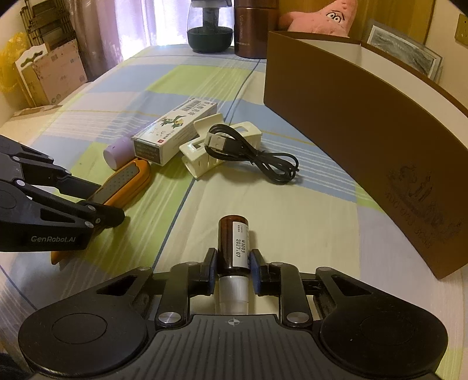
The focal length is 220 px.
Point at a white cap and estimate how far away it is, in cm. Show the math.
Location: (233, 286)
Edges: (219, 295), (248, 295)
Span in pixels = 248 - 219 = 29 px
Actual span ~ 1.7 cm
Depth = focal length * actual span / span in pixels = 220 * 1.7 / 29 = 12.9 cm
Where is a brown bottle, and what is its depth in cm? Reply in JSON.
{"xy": [256, 17], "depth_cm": 36.7}
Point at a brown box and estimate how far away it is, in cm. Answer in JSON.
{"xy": [387, 124], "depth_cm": 15.1}
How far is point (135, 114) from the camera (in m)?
0.295
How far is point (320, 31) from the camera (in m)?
0.335
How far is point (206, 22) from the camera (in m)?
0.418
